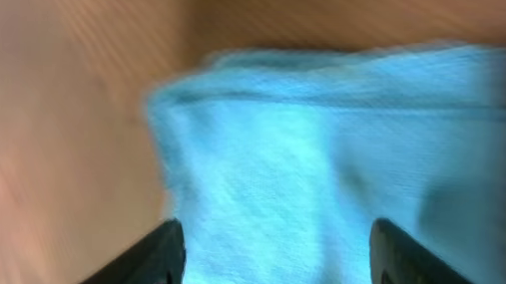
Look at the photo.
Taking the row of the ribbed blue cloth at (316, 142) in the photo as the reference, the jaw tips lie below it.
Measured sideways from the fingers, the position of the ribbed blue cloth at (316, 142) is 2.1 cm right.
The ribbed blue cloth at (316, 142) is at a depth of 15.3 cm.
